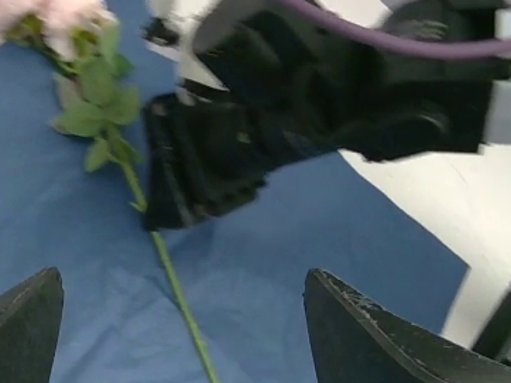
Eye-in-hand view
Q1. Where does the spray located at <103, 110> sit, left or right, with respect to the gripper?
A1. Left.

